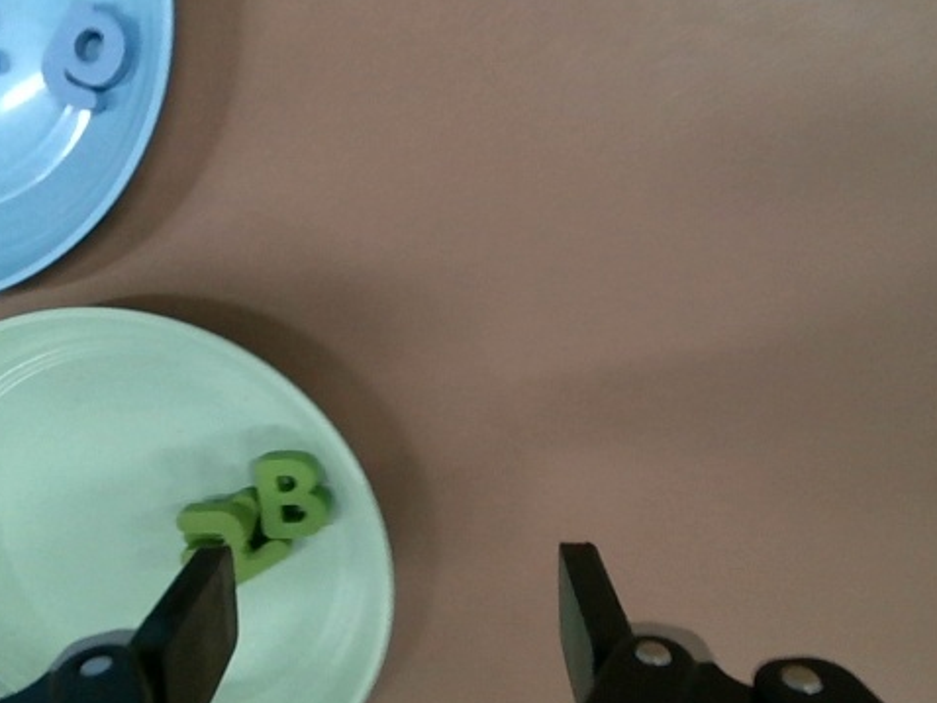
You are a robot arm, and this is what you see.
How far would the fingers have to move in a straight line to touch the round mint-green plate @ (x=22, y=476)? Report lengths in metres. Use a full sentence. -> From the end effector fingertips to the round mint-green plate it is 0.19 m.
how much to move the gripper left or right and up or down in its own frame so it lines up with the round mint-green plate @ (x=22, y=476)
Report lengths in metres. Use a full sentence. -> In the end effector's frame, pointing the fingers straight at the round mint-green plate @ (x=22, y=476) calls for a shift of 0.15 m to the left and 0.02 m down.
